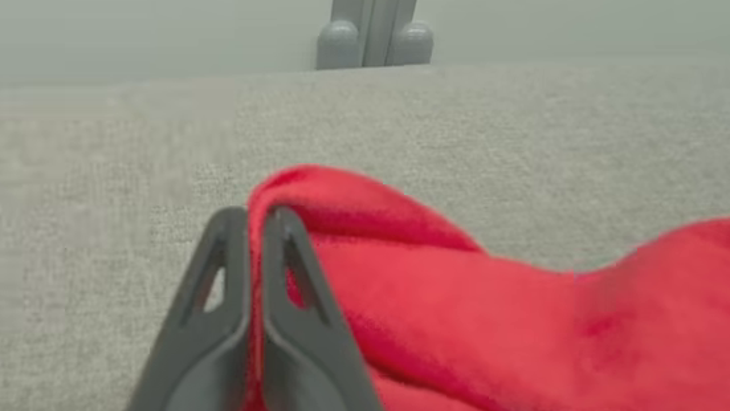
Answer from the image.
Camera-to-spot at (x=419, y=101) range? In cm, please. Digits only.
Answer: 29.2
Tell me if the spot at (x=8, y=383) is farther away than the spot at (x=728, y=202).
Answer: no
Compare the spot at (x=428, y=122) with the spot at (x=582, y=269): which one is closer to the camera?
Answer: spot at (x=582, y=269)
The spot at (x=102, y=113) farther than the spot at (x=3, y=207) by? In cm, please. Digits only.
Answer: 5.2
